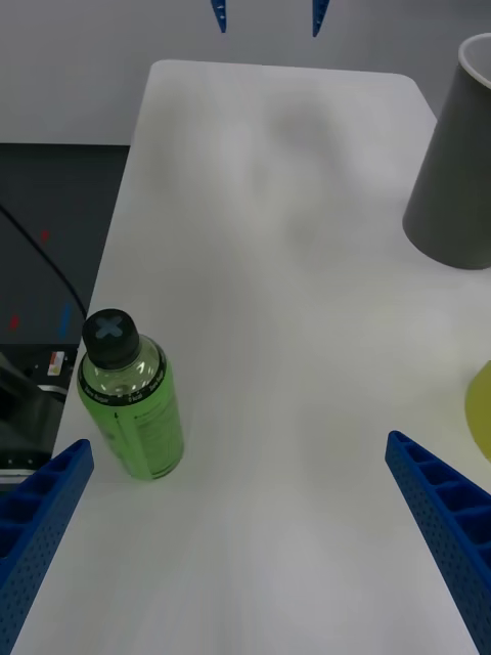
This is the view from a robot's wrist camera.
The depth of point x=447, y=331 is 50.7 cm.
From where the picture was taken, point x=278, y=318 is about 50.0 cm away.
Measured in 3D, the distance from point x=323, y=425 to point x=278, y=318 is 14.3 cm.
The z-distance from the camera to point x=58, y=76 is 170.5 cm.
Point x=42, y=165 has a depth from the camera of 189.2 cm.
